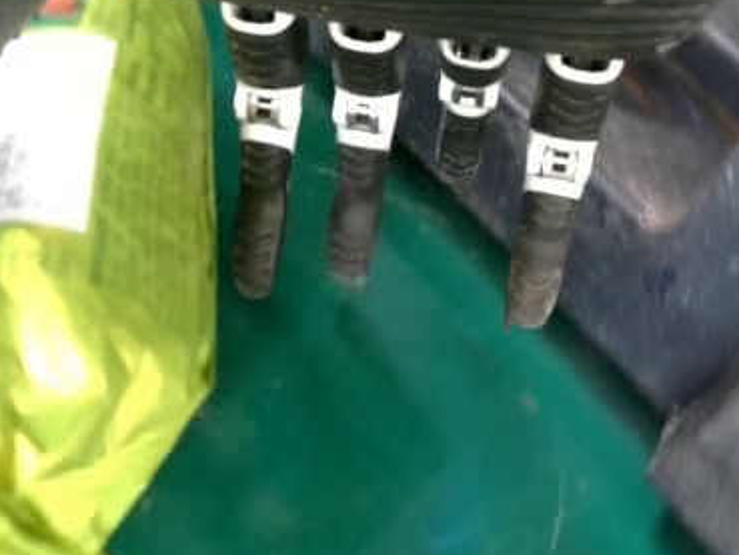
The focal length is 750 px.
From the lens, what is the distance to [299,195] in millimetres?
202

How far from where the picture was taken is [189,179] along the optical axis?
11.1 cm

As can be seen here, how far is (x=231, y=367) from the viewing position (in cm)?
14.9

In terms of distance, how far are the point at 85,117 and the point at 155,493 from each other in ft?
0.203

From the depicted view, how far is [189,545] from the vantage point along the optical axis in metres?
0.117

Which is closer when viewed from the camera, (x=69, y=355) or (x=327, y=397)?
(x=69, y=355)

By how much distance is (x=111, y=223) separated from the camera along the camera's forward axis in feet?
0.290

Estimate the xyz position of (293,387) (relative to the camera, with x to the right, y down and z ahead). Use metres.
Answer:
(-0.016, 0.023, 0.153)

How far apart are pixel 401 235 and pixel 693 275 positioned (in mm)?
82

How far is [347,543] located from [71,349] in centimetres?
7.6

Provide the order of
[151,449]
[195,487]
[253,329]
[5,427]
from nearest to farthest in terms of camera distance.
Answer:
[5,427] → [151,449] → [195,487] → [253,329]

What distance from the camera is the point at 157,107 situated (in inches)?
4.37

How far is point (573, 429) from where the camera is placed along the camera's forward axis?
18.9cm

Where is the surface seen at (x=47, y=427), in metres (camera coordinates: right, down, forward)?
(-0.032, 0.015, 0.071)

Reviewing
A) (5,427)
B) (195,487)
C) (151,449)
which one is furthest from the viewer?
(195,487)

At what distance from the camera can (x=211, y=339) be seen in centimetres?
10.0

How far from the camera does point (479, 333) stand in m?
0.198

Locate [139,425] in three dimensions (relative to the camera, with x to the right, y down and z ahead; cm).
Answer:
(-2.6, 1.7, 8.3)

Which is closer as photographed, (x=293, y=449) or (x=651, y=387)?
(x=293, y=449)

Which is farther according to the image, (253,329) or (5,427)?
(253,329)

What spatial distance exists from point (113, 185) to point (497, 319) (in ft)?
0.444

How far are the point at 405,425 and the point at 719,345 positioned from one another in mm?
86

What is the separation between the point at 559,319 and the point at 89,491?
0.165 m
